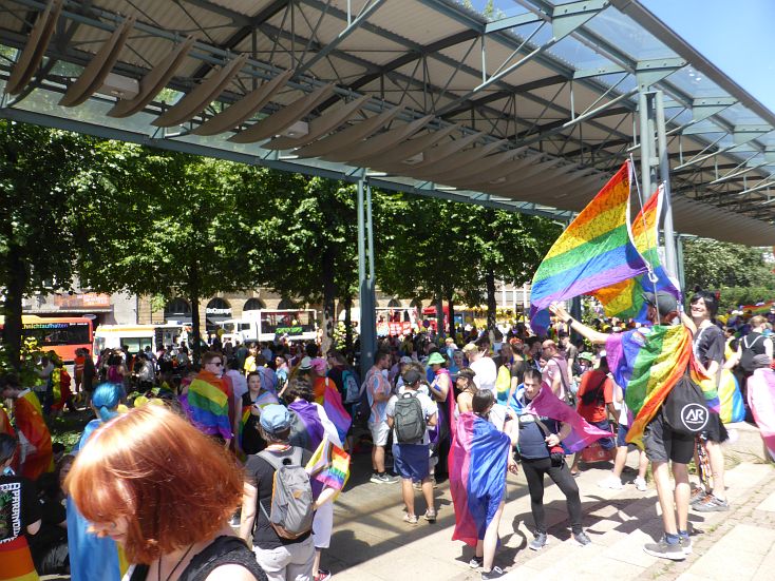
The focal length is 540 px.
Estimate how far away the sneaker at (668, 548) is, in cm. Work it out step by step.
Edge pixels: (644, 545), (687, 555)
Real span parallel to the image plane ≈ 30.6 cm
Apparent span = √((687 - 644)² + (555 - 545)²) = 44 px
Distance from the camera = focal length × real span / apparent span = 540 × 30.6 / 44 = 375.5 cm
